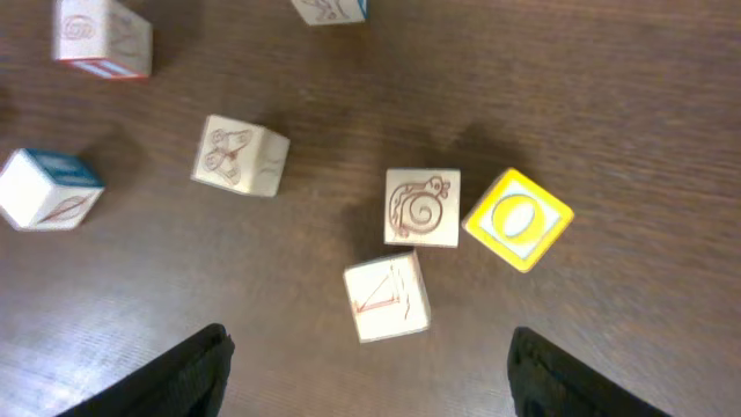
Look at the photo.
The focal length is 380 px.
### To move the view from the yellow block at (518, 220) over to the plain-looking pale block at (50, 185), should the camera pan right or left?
Left.

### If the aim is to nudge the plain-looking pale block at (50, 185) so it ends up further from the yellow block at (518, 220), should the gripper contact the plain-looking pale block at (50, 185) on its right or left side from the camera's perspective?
Right.

